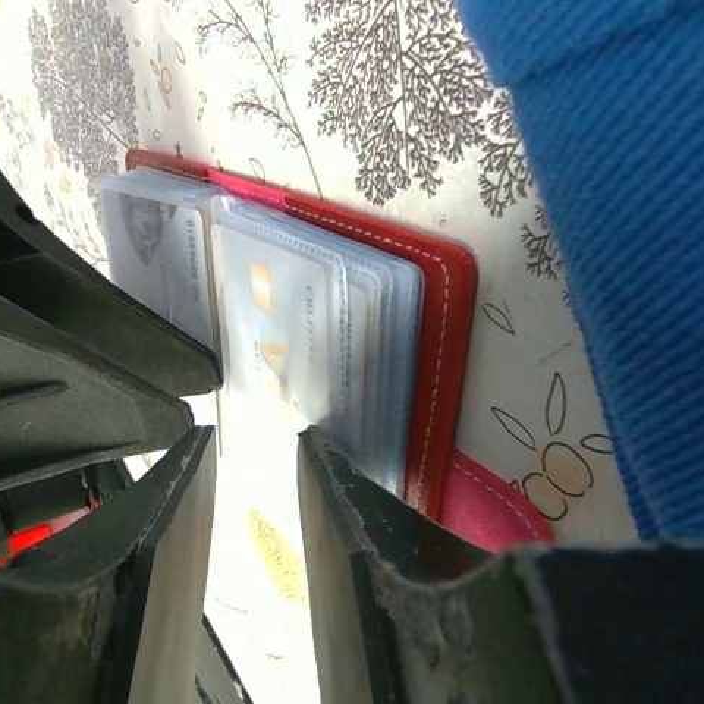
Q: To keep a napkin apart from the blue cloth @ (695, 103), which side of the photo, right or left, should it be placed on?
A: left
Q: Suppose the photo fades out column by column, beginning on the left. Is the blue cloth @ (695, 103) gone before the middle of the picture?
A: no
